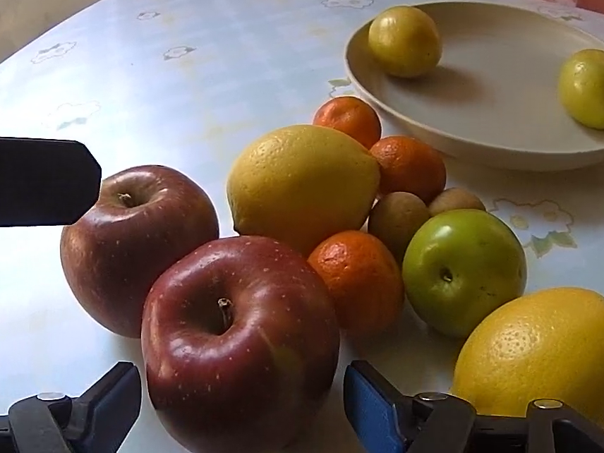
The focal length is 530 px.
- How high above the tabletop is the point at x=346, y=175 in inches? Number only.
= 1.7
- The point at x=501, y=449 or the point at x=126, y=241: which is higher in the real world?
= point at x=501, y=449
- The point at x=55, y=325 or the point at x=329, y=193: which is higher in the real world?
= point at x=329, y=193
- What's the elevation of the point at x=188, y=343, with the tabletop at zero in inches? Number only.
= 2.7
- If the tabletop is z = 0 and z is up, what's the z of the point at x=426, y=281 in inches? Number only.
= 1.2
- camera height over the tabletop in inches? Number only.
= 6.7
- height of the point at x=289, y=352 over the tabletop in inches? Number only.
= 2.7
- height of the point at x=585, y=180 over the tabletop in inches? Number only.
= 0.0
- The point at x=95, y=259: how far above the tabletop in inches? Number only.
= 2.0
